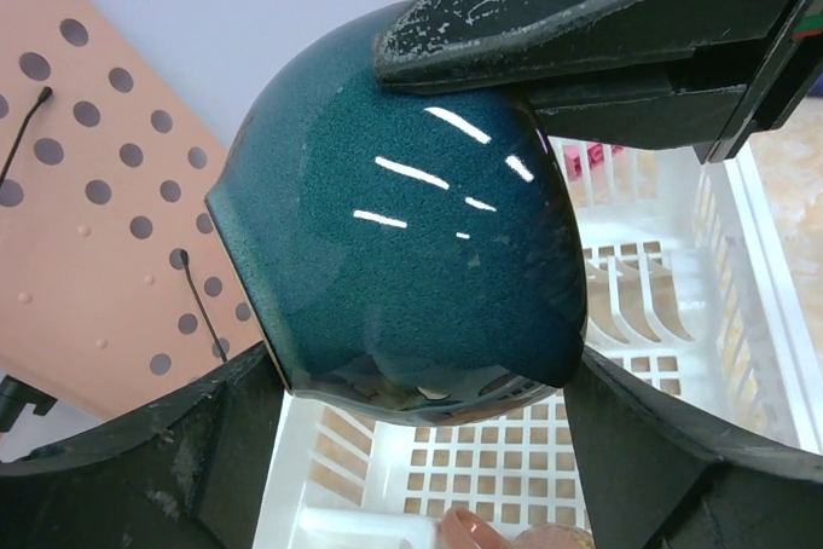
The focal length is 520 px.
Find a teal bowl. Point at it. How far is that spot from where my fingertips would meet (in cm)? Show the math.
Where the fingertips would meet: at (422, 358), depth ≈ 14.9 cm
Teal bowl: at (389, 206), depth ≈ 10.3 cm
Ahead = object depth - fingertip depth = 10.3 - 14.9 = -4.6 cm
Right of the fingertips ≈ -0.6 cm
Down from the fingertips ≈ -3.6 cm
Distance = √(ahead² + right² + down²) = √((-4.6)² + (-0.6)² + (-3.6)²) = 5.9 cm
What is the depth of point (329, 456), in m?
0.381
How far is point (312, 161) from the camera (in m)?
0.107
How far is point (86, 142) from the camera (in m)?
0.407
